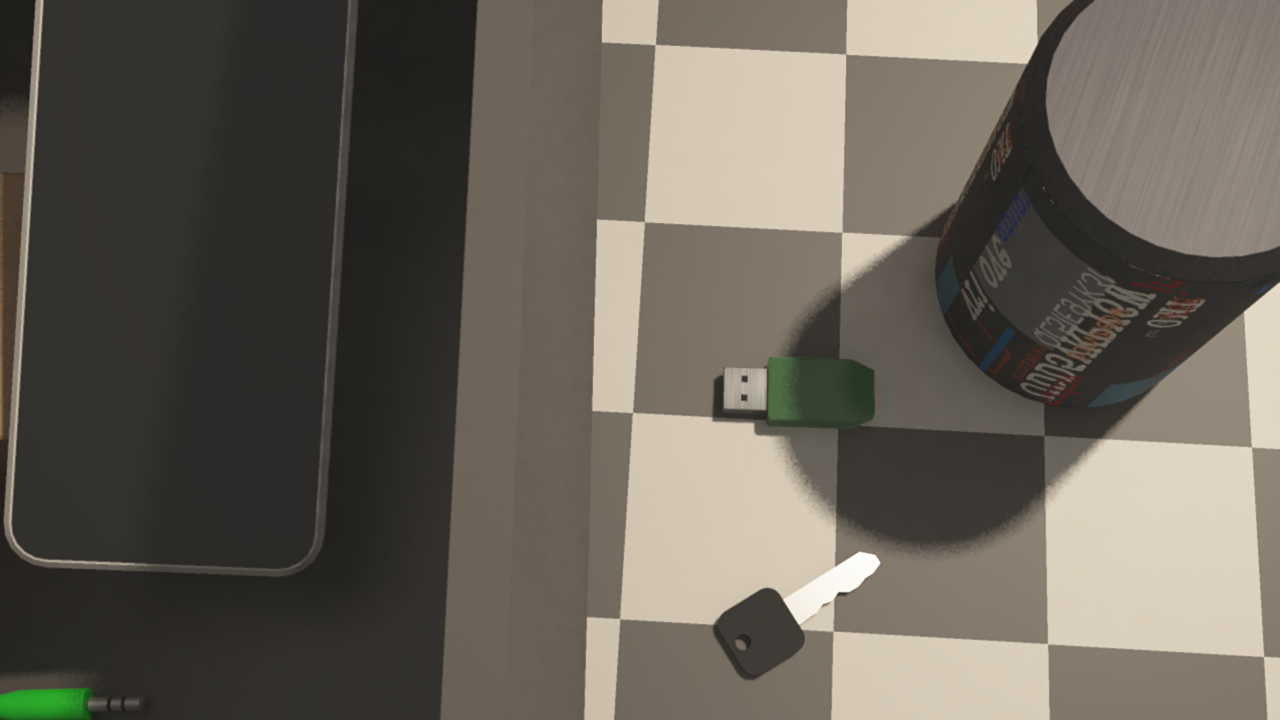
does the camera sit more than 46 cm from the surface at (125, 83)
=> No
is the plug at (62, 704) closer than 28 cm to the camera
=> No
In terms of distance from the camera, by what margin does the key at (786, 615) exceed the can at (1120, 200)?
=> About 8.3 cm
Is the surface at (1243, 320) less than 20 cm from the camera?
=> No
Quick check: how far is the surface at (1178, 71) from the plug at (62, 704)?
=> About 30.4 cm
